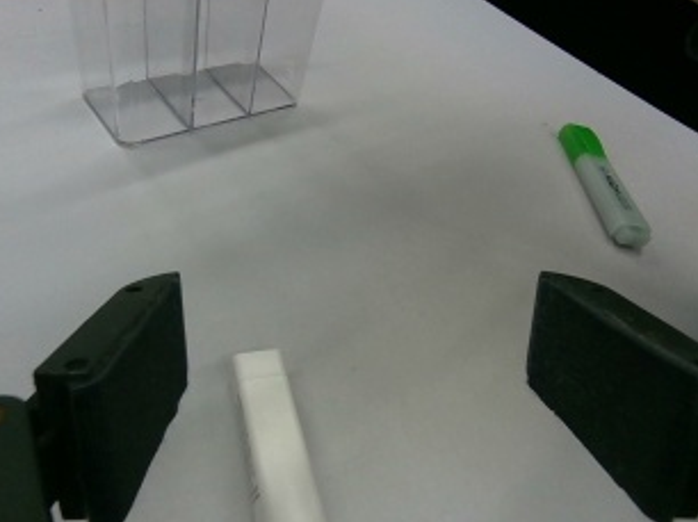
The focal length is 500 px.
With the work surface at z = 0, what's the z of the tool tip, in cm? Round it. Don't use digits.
Ten centimetres.
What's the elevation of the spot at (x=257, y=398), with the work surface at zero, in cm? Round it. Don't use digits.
Two centimetres.
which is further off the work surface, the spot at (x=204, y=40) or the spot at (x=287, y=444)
The spot at (x=204, y=40).
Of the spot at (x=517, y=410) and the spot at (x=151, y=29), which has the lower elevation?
The spot at (x=517, y=410).
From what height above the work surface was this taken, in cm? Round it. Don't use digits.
Nineteen centimetres.
